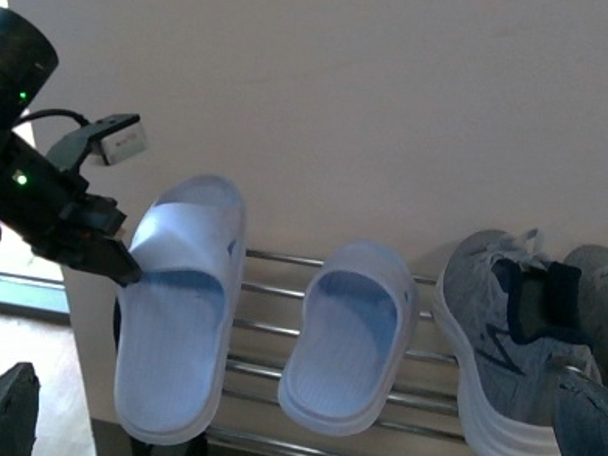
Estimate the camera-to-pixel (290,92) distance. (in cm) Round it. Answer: 62 centimetres
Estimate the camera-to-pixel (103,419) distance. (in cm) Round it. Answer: 99 centimetres
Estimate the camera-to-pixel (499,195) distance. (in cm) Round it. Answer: 64 centimetres
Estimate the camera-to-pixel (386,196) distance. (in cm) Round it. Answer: 66 centimetres
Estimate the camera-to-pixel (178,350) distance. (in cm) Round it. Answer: 50 centimetres
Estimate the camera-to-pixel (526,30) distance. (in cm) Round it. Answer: 56 centimetres
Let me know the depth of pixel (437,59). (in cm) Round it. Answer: 58 centimetres
